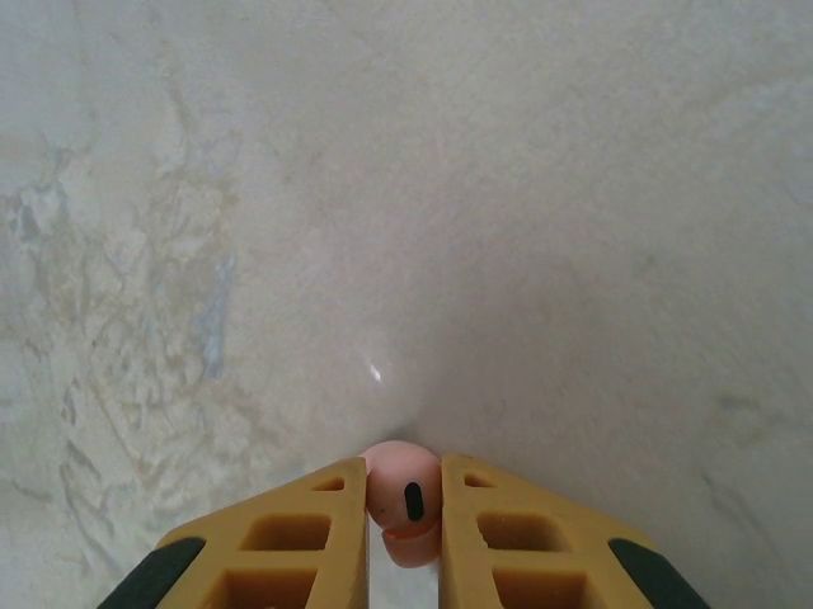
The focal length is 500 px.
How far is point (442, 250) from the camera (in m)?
0.103
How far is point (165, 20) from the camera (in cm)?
16.5
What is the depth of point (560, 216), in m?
0.091
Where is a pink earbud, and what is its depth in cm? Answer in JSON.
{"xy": [404, 495], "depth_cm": 8.6}
